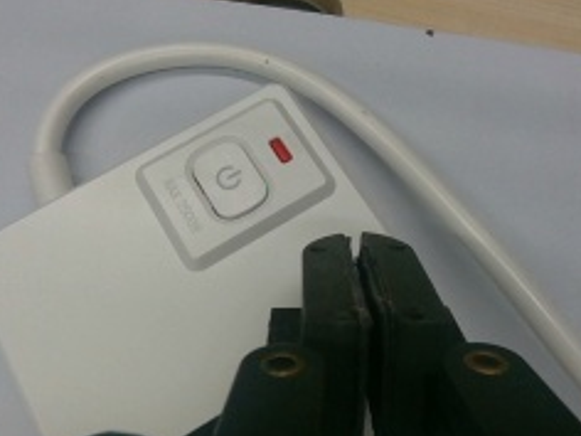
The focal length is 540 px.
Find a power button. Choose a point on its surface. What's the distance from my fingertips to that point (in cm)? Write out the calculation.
Where the fingertips would meet: at (349, 279), depth ≈ 11.2 cm
Power button: at (230, 181), depth ≈ 12.0 cm
Ahead = object depth - fingertip depth = 12.0 - 11.2 = 0.8 cm
Right of the fingertips ≈ -2.6 cm
Down from the fingertips ≈ -2.2 cm
Distance = √(ahead² + right² + down²) = √(0.8² + (-2.6)² + (-2.2)²) = 3.5 cm
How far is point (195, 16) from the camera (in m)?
0.165
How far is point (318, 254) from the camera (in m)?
0.096
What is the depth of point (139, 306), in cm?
11.4
